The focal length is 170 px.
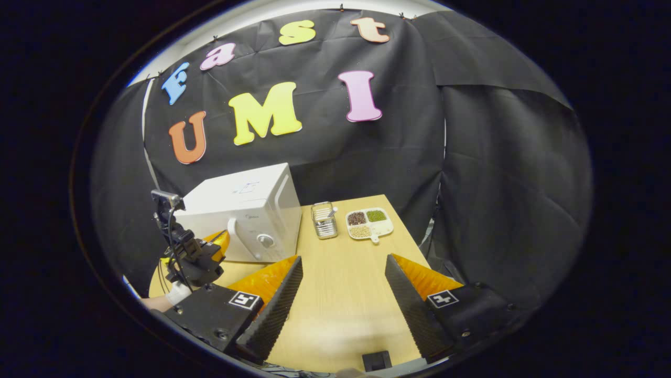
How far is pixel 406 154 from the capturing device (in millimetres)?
788

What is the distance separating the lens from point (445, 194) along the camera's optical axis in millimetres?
867

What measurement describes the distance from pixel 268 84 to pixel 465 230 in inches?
54.77

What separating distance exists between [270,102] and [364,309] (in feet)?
3.21

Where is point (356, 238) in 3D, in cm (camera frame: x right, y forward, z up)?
(6.1, 55.3, -17.3)

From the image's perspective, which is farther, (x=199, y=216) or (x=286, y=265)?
(x=199, y=216)

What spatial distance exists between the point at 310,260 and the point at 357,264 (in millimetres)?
149

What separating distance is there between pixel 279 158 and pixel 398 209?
0.74 m

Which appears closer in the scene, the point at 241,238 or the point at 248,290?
the point at 248,290

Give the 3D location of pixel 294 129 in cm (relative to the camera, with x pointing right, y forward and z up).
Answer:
(-20.9, 73.0, 34.5)

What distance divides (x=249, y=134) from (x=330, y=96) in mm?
452

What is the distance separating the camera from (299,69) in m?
0.57

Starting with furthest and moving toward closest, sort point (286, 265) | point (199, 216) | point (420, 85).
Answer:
point (420, 85)
point (199, 216)
point (286, 265)

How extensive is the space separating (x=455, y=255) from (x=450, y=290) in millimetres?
1148

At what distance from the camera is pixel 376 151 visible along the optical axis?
78.3 centimetres

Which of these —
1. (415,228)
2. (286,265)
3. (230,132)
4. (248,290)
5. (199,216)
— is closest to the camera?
(248,290)

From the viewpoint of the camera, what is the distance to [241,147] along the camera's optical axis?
2.417ft

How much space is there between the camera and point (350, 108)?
67.8 centimetres

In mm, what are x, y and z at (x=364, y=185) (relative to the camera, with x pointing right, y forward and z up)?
(135, 870, 51)

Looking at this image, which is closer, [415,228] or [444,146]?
[444,146]

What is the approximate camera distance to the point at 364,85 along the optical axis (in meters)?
0.62

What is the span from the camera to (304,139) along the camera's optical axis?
0.75 metres

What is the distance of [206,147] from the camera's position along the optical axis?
670 millimetres
